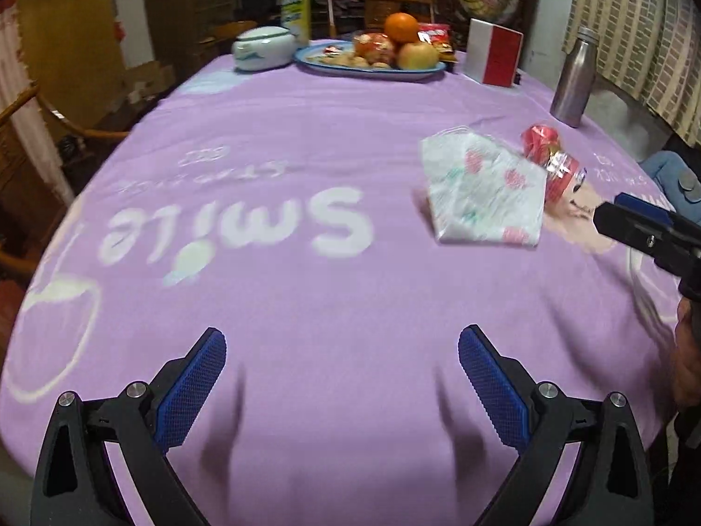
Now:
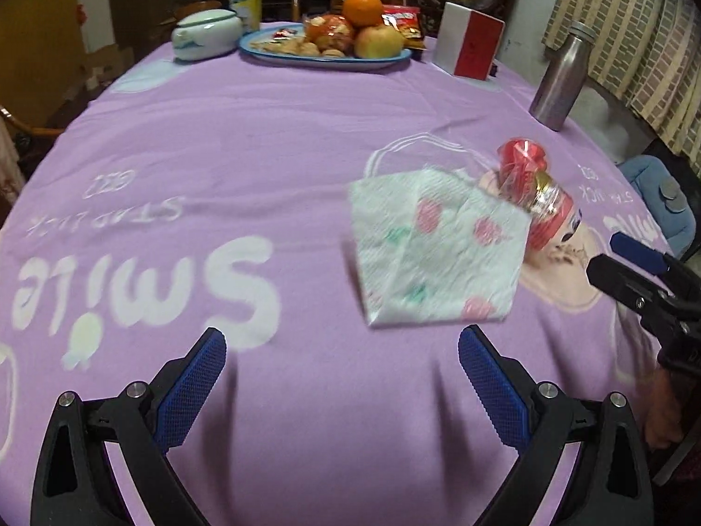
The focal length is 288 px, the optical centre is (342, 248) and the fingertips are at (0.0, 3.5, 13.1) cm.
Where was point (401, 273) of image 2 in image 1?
[458, 199]
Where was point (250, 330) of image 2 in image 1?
[350, 243]
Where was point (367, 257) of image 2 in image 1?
[435, 188]
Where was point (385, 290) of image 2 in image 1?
[449, 210]
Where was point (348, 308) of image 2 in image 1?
[422, 230]
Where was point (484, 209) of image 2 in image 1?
[511, 162]
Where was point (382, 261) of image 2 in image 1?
[446, 191]
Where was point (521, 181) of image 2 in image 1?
[539, 152]
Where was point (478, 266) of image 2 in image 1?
[512, 203]
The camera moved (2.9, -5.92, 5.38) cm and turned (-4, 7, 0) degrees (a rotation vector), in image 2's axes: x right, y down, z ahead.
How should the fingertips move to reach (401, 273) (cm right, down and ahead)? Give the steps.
Same point in image 1: (458, 199)
Lens distortion: small
Corrected for the turn = (458, 199) rotated by (4, -7, 0) degrees = (420, 180)
Parallax in y = 180 - 273 = -93 px
Pixels from centre = 180 - 248 = -68 px
Depth = (focal length · move down - pixels from centre · move ahead) / parallax = (288 · (-5.92) - (-68) · 5.38) / (-93) = (-1704.96 - (-365.84)) / (-93) = -1339.12 / (-93) = 14.4 cm
Right of the camera = (x - centre x) · depth / focal length = (401 - 342) · 14.4 / 288 = 3.0 cm
Down from the camera = (y - centre y) · depth / focal length = (273 - 248) · 14.4 / 288 = 1.2 cm
From the fingertips = (right, down, depth) - fingertips = (3.0, 1.2, 14.4) - (0.0, 3.5, 13.1) = (3.0, -2.3, 1.3) cm
If I closed now, would that point be between the fingertips? no
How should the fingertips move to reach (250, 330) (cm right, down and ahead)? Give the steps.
Same point in image 1: (350, 243)
Lens distortion: small
Corrected for the turn = (350, 243) rotated by (4, -7, 0) degrees = (315, 223)
Parallax in y = 223 - 330 = -107 px
Pixels from centre = 223 - 248 = -25 px
Depth = (focal length · move down - pixels from centre · move ahead) / parallax = (288 · (-5.92) - (-25) · 5.38) / (-107) = (-1704.96 - (-134.5)) / (-107) = -1570.46 / (-107) = 14.7 cm
Right of the camera ≈ -5.0 cm
Down from the camera ≈ 4.5 cm
From the fingertips = (right, down, depth) - fingertips = (-5.0, 4.5, 14.7) - (0.0, 3.5, 13.1) = (-5.0, 1.0, 1.6) cm
If I closed now, would that point be between the fingertips? maybe
